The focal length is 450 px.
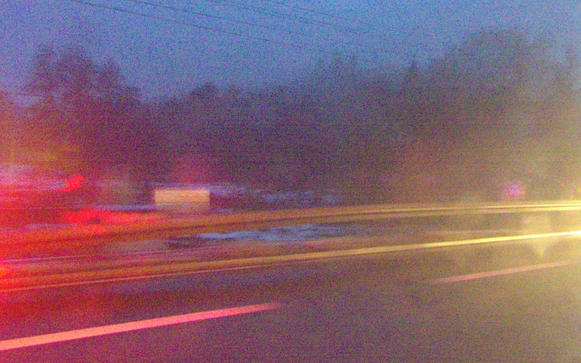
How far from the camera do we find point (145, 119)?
3172 inches

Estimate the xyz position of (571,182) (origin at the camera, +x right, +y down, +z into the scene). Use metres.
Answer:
(21.46, 0.12, 32.48)

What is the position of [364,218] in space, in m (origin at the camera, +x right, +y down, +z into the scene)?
(1.57, 0.74, 9.38)

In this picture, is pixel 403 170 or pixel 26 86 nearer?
pixel 403 170

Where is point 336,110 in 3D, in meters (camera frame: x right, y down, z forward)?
(5.82, -8.66, 55.81)

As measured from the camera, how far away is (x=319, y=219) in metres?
8.84

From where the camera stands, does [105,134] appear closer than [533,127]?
No

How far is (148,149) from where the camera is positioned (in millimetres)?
79756

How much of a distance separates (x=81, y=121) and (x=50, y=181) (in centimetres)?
1089

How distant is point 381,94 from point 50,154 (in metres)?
52.8

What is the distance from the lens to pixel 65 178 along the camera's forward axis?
8057 cm

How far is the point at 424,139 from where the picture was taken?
60.7 metres

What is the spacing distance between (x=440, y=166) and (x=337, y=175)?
29482 millimetres

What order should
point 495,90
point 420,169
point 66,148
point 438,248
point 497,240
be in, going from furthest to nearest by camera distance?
point 66,148 → point 495,90 → point 420,169 → point 497,240 → point 438,248

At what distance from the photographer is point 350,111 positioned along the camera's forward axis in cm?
5590

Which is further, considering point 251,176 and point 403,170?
point 251,176

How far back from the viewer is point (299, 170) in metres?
72.6

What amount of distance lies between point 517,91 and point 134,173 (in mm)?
61443

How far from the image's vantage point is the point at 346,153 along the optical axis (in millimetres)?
57424

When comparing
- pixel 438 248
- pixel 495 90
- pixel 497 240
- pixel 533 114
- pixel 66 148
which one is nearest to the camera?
pixel 438 248

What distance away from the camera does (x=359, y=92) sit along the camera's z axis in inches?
2242

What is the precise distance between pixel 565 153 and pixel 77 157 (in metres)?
74.6

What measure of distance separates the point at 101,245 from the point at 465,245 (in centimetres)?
741
